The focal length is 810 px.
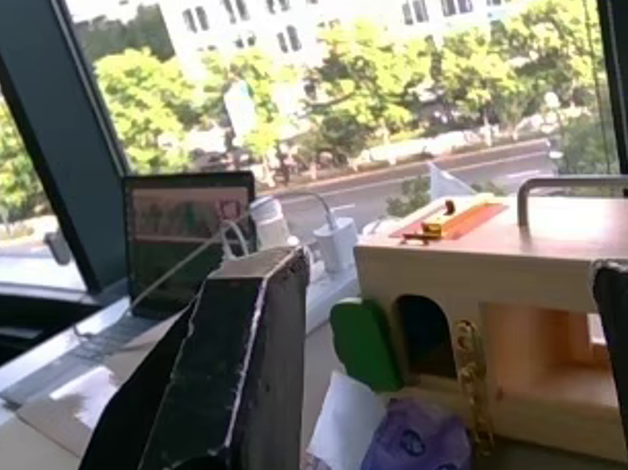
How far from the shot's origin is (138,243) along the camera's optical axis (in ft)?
3.819

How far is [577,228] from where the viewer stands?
1.511 feet

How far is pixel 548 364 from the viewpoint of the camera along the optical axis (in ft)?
1.738

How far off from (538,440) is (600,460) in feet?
0.132

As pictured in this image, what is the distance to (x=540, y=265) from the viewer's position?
0.444 m

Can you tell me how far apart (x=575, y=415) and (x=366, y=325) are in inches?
5.89

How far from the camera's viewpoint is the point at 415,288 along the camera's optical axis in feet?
1.705

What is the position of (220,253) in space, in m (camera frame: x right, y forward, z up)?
(-0.117, 1.051, -0.025)

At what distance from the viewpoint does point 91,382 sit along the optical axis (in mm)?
820

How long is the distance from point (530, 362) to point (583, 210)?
0.354ft

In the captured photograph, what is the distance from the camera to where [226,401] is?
7.0cm

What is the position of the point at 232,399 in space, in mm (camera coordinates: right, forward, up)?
(-7, 71, -14)

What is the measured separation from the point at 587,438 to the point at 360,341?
0.163 metres

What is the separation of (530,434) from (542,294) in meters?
0.106

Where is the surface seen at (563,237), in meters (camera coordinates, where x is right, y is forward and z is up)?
(0.143, 0.457, -0.002)

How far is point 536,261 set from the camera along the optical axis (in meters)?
0.446

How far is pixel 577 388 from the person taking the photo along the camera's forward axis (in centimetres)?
48.9
